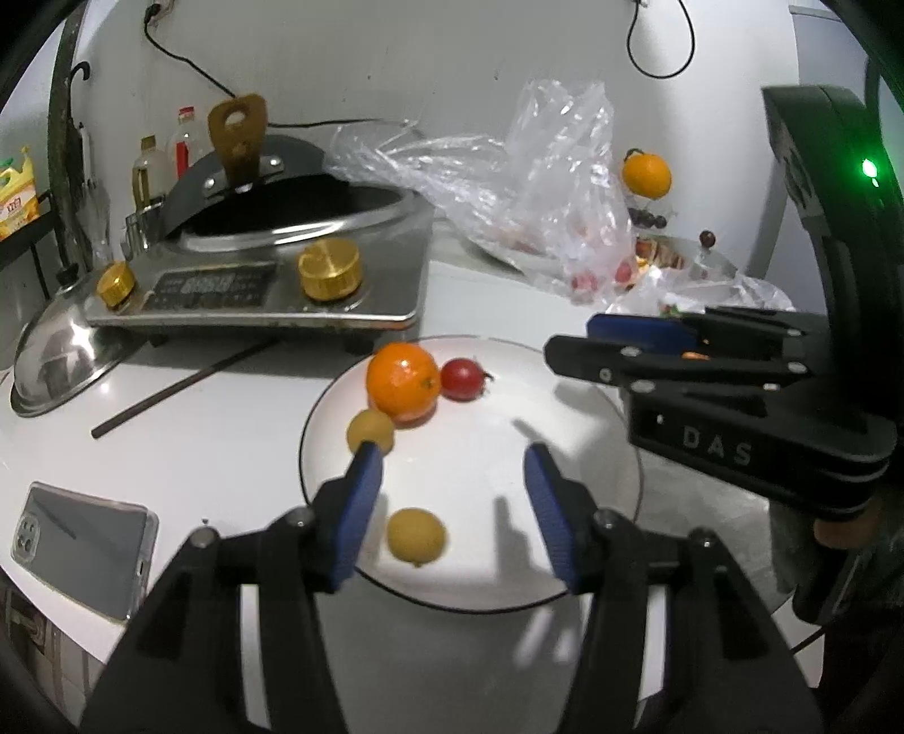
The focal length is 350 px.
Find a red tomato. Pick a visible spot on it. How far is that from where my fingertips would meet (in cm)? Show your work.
Where the fingertips would meet: pixel (449, 454), depth ≈ 13.1 cm
Red tomato: pixel (462, 380), depth ≈ 21.3 cm
Forward = object depth - fingertip depth = 21.3 - 13.1 = 8.2 cm
Right of the fingertips ≈ 0.8 cm
Down from the fingertips ≈ -2.5 cm
Straight-line distance = sqrt(forward^2 + right^2 + down^2) = sqrt(8.2^2 + 0.8^2 + (-2.5)^2) = 8.6 cm
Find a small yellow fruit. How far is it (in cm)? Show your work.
Position in the image: (370, 431)
Opposite edges: (346, 429), (395, 433)
Apparent span = sqrt((395 - 346)^2 + (433 - 429)^2) = 49 px
True span ≈ 2.6 cm
Distance = focal length * true span / apparent span = 350 * 2.6 / 49 = 18.6 cm
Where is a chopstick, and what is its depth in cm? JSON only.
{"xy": [177, 389], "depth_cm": 21.5}
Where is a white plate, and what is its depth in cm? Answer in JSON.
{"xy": [486, 418], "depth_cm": 21.4}
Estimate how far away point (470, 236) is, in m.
0.386
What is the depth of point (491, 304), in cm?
35.3
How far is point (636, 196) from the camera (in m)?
0.518
